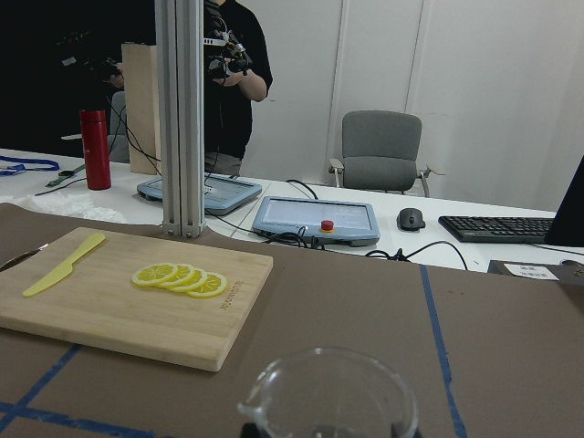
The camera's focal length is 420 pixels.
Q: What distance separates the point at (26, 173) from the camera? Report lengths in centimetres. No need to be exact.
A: 130 cm
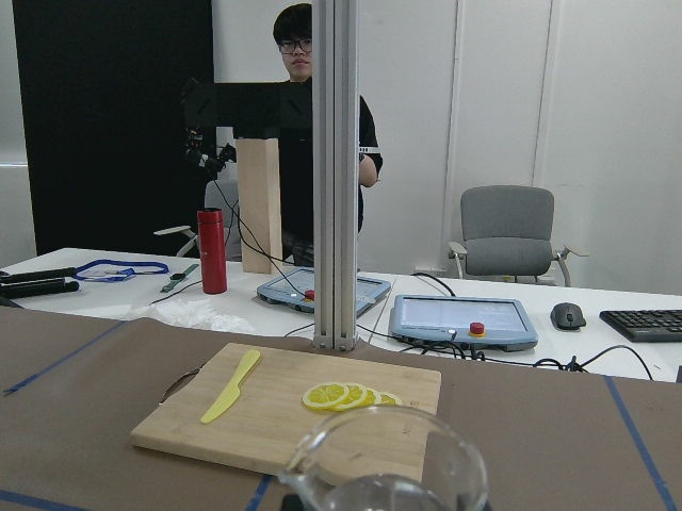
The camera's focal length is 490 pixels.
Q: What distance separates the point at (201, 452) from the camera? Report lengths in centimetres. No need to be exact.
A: 53 cm
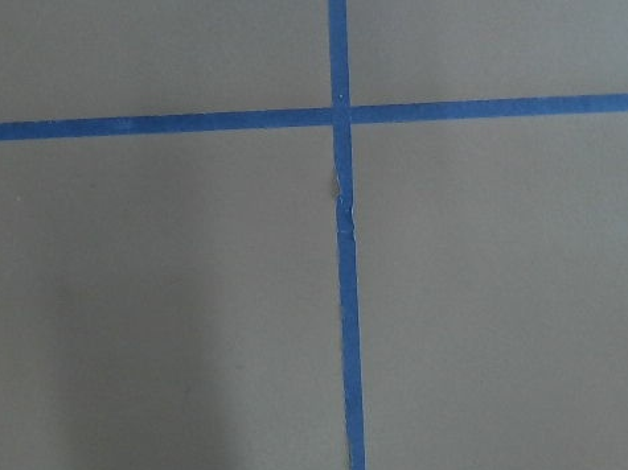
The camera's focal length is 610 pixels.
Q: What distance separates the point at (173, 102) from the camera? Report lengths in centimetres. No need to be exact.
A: 34 cm
